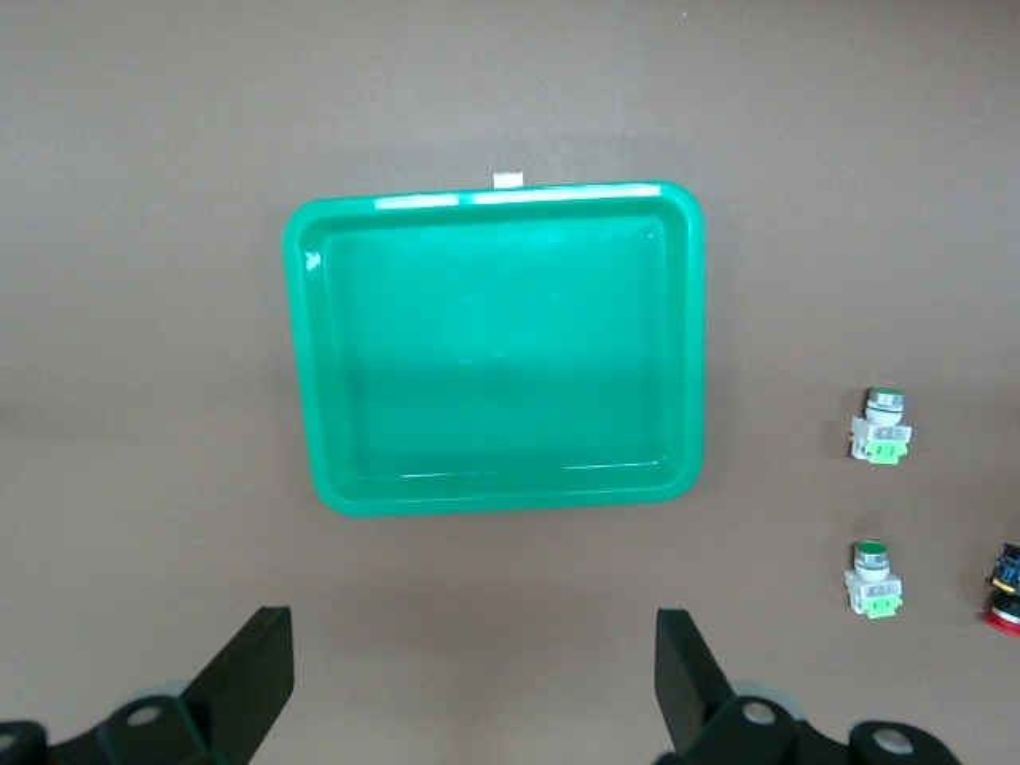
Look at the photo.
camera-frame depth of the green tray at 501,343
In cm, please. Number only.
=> 52.8
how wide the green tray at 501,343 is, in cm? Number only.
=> 32.8
